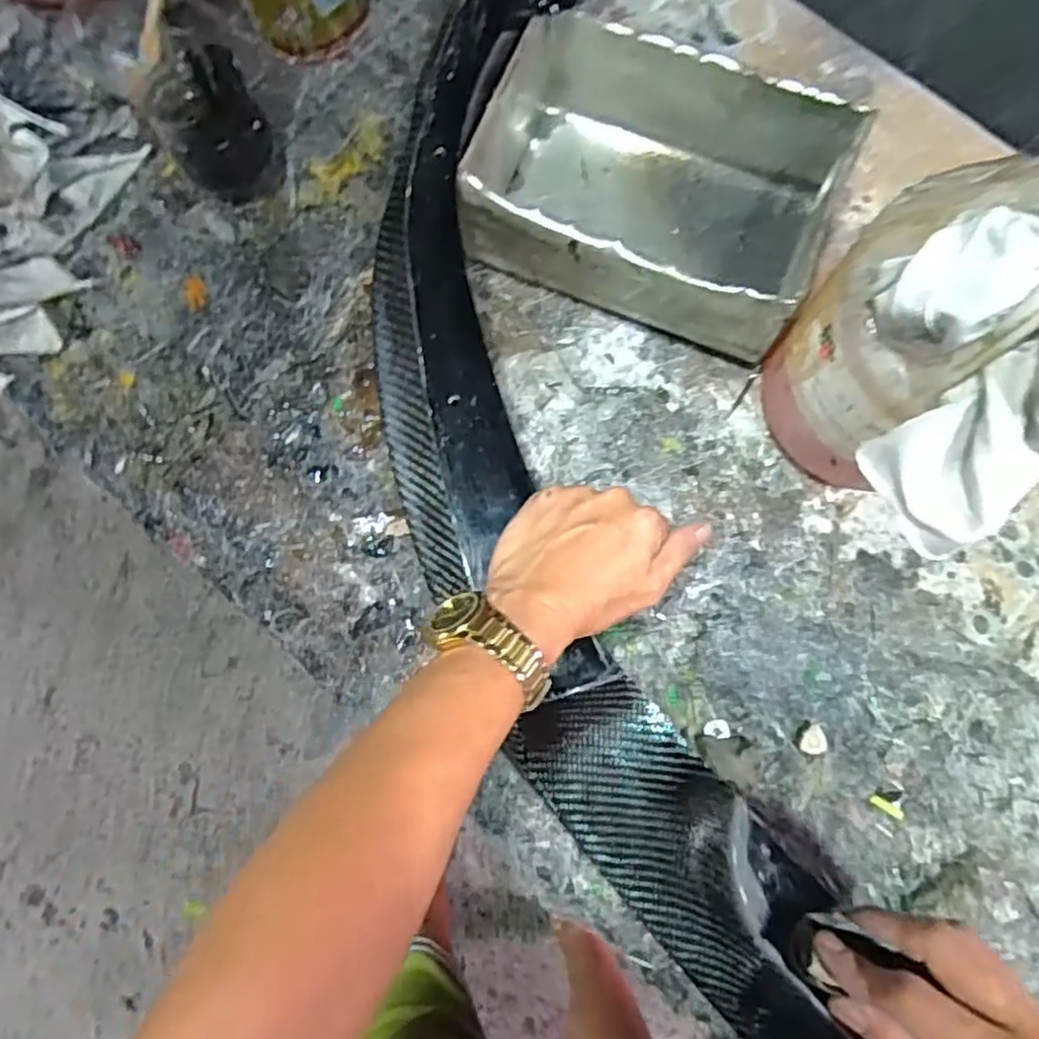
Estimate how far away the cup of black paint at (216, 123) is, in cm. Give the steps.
Edges: (172, 53), (250, 200)
Physical span ≈ 13.1 cm
Span in the image = sqrt((250 - 172)^2 + (200 - 53)^2) = 166 px
Focal length ≈ 690 px
Depth = focal length * physical span / span in the image = 690 * 13.1 / 166 = 54.5 cm
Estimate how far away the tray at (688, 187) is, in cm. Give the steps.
Edges: (480, 118), (823, 245)
Physical span ≈ 27.2 cm
Span in the image = sqrt((823 - 480)^2 + (245 - 118)^2) = 366 px
Depth = focal length * physical span / span in the image = 690 * 27.2 / 366 = 51.3 cm
